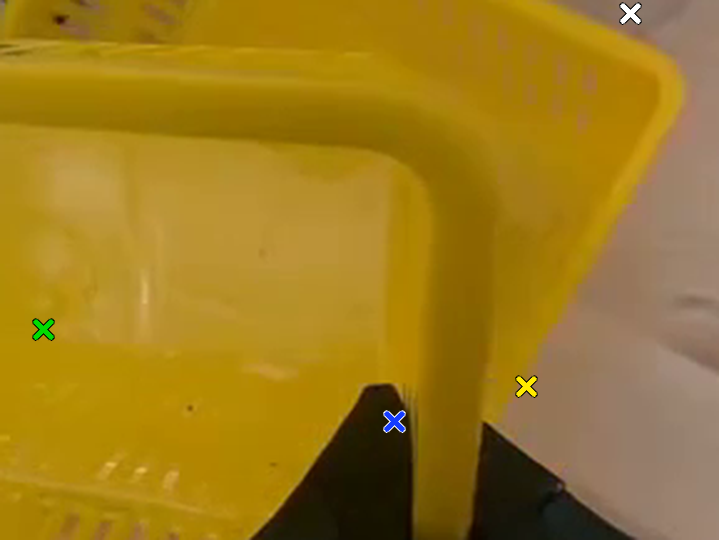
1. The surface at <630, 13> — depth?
8.4 in.
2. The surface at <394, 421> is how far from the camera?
3.6 in.
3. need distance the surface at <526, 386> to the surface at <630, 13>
4.0 in.
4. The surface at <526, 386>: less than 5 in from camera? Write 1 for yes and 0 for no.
0
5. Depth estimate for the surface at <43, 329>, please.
5.9 in.
